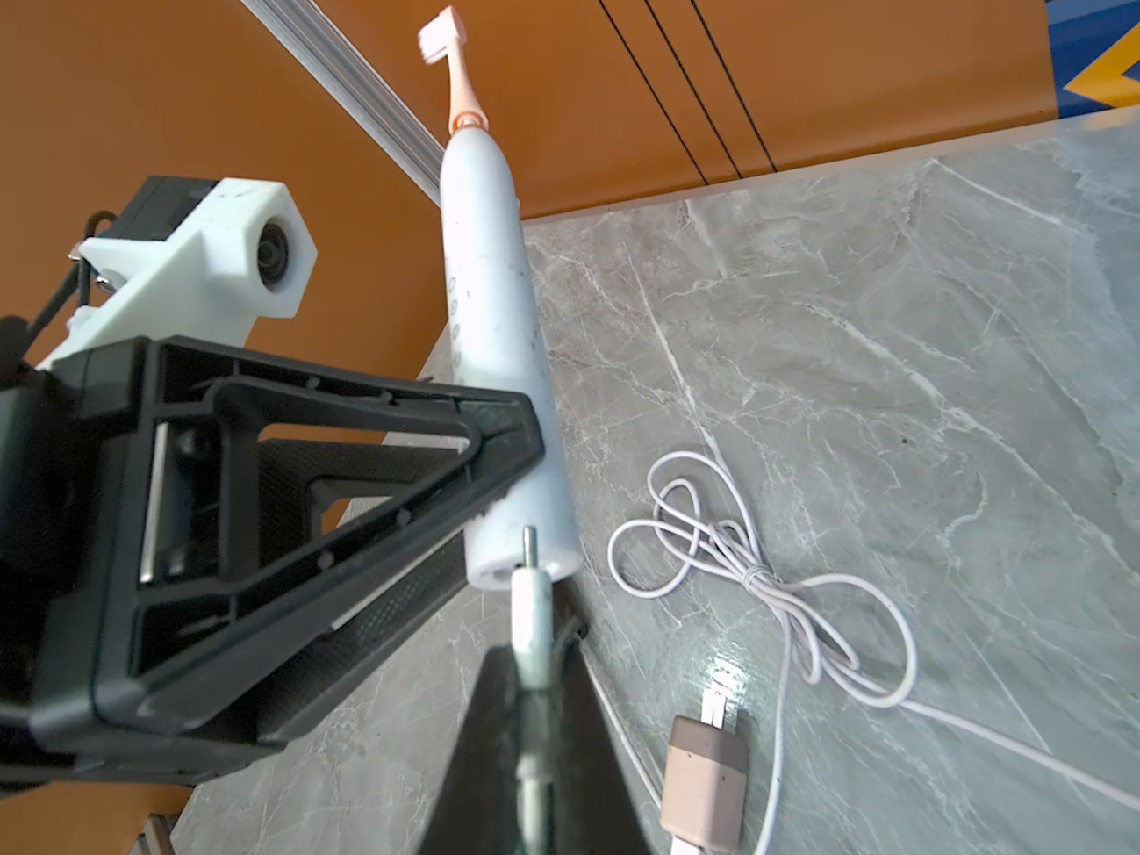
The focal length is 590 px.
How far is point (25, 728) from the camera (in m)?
0.093
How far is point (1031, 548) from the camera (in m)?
0.282
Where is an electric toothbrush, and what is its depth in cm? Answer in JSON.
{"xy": [491, 302], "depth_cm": 15.2}
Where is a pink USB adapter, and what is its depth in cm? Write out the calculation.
Location: (706, 776)
Edges: (664, 780), (745, 790)
Size in the image = √((745 - 664)² + (790 - 780)²) = 82 px
True size ≈ 4.0 cm
Distance = focal length × true size / size in the image = 590 × 4.0 / 82 = 28.8 cm
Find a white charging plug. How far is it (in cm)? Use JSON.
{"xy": [533, 593], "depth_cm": 9.5}
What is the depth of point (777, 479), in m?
0.377
